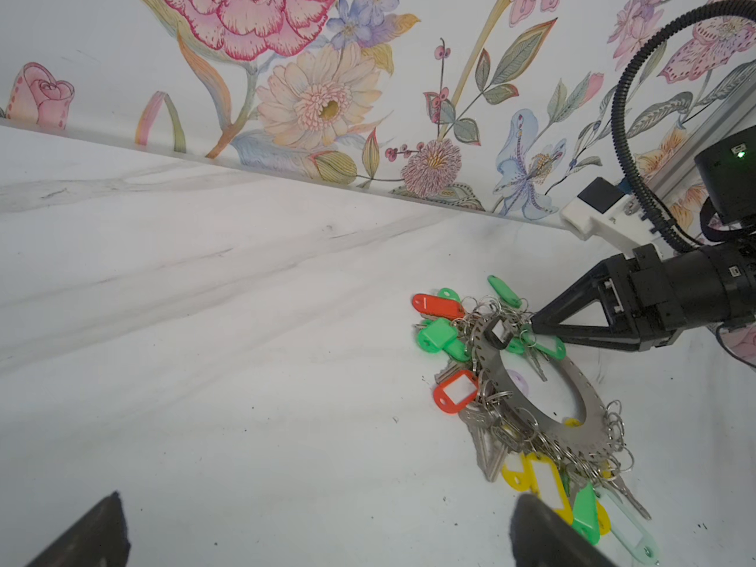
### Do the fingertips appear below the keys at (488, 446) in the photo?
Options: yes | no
yes

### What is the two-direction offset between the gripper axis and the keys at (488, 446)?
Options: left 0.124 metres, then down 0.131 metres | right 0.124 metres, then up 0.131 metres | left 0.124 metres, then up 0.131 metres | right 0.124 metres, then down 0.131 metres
right 0.124 metres, then down 0.131 metres

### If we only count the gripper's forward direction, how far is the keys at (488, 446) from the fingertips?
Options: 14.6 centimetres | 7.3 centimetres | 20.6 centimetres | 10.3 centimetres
14.6 centimetres

